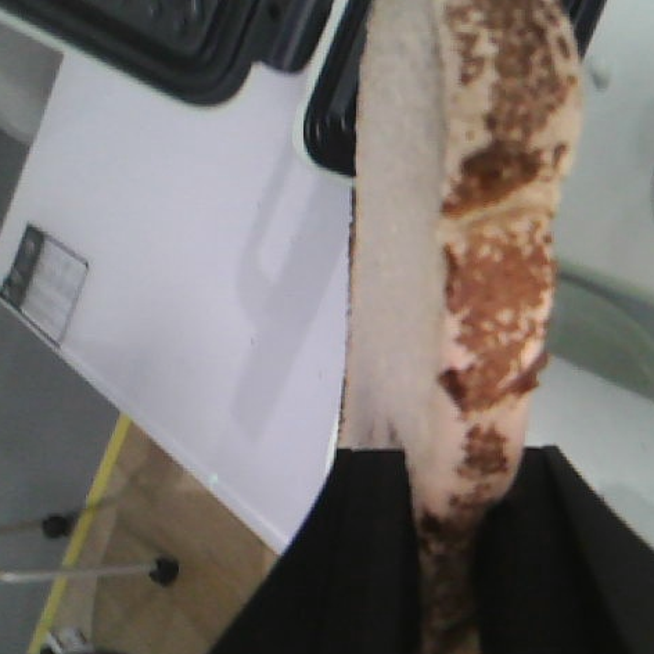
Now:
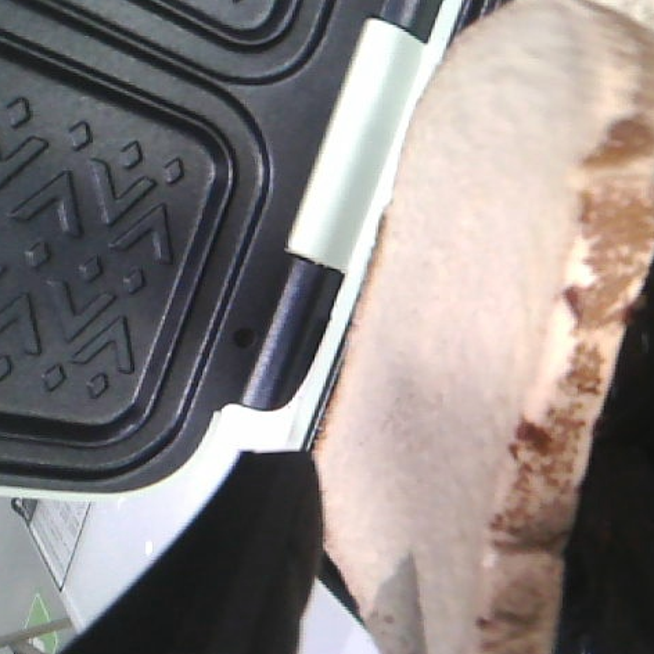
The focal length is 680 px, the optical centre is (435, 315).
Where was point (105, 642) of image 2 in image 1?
on the gripper
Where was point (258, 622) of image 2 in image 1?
on the gripper
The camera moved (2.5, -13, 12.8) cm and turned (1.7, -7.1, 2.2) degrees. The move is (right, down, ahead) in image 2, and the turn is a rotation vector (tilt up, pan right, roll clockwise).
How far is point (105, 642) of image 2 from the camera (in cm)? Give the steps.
In image 1: it moves with the camera, so can't triangulate
Estimated depth ~ 7.3 cm
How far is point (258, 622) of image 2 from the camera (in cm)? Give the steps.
In image 1: it moves with the camera, so can't triangulate
Estimated depth ~ 7.8 cm
